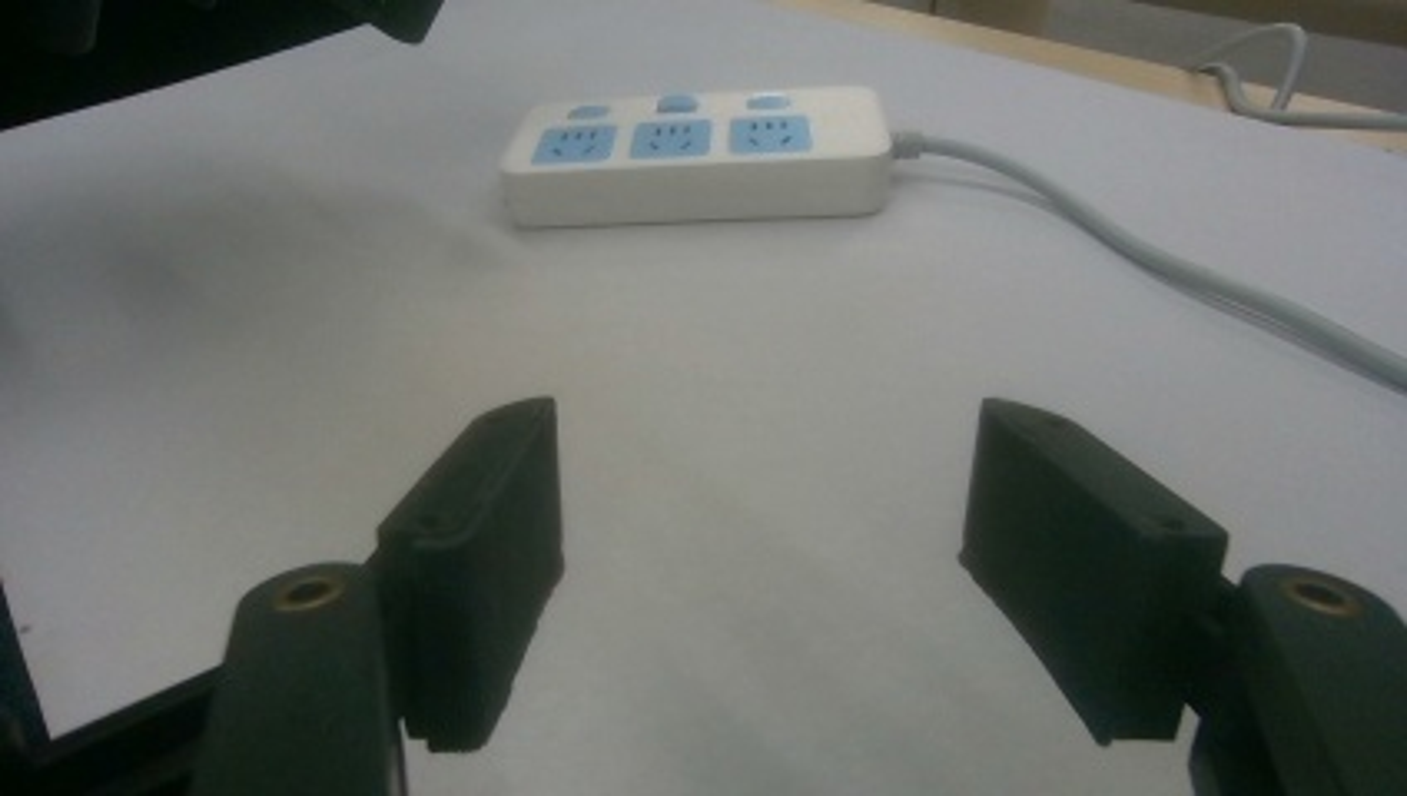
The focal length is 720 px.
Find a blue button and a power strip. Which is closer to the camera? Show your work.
Blue button: at (675, 104), depth ~ 32.2 cm
Power strip: at (721, 157), depth ~ 29.0 cm
Compare the depths: 29.0 < 32.2
Answer: power strip
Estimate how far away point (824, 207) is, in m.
0.30
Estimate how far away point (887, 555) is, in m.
0.20
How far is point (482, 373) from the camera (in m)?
0.25
